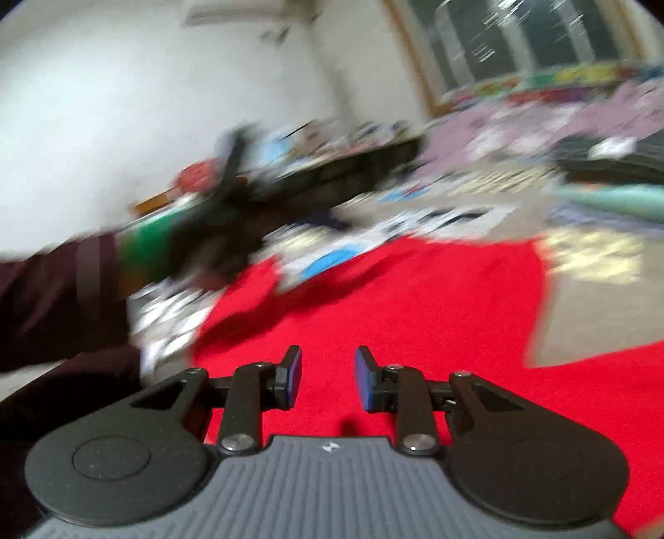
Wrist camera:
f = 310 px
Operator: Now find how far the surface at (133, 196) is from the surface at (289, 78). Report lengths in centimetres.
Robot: Roughly 139.2 cm
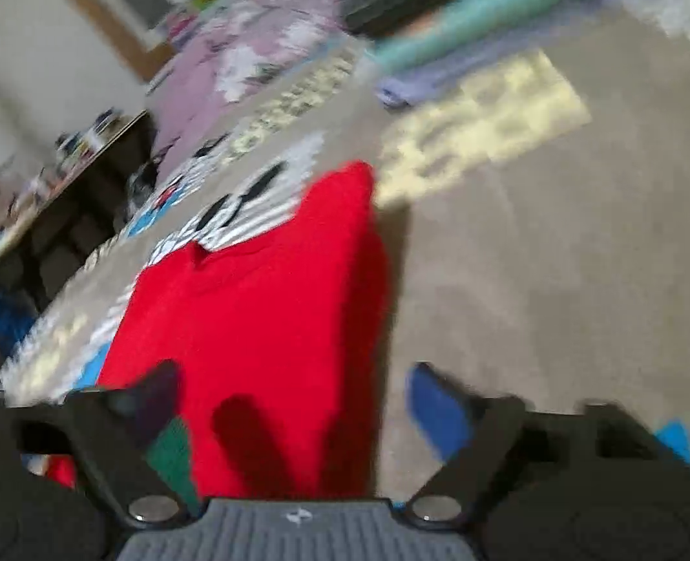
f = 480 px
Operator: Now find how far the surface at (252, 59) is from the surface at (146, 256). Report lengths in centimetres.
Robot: Roughly 91.9 cm
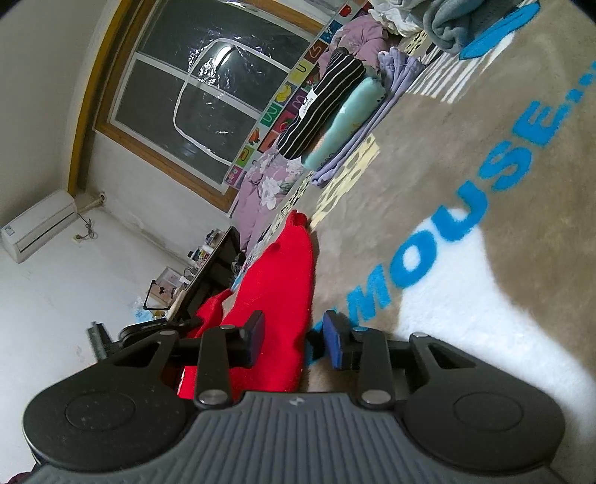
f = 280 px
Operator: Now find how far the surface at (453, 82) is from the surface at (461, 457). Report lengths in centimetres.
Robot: Roughly 25.7 cm
